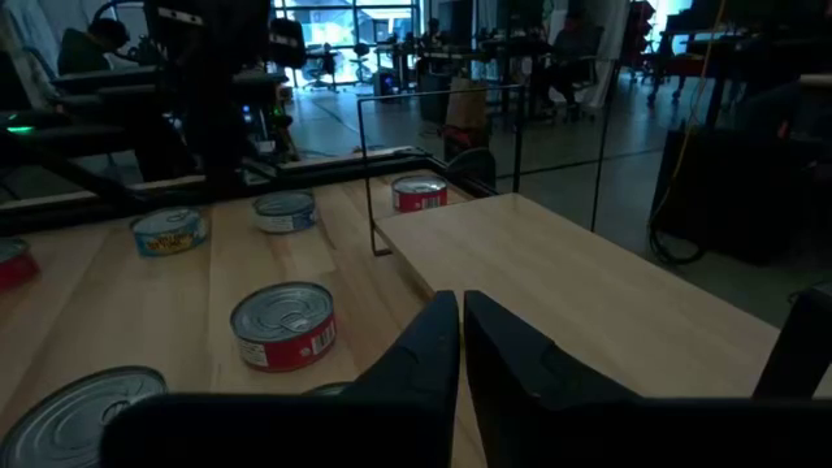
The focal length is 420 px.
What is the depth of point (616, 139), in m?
4.006
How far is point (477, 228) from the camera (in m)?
0.467
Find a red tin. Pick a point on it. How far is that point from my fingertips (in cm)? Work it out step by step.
Where the fingertips would meet: pixel (460, 309), depth ≈ 10.9 cm
Red tin: pixel (282, 324), depth ≈ 34.2 cm
Forward = object depth - fingertip depth = 34.2 - 10.9 = 23.3 cm
Right of the fingertips ≈ -12.1 cm
Down from the fingertips ≈ 5.2 cm
Distance = sqrt(forward^2 + right^2 + down^2) = sqrt(23.3^2 + (-12.1)^2 + 5.2^2) = 26.8 cm
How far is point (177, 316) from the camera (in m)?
0.407
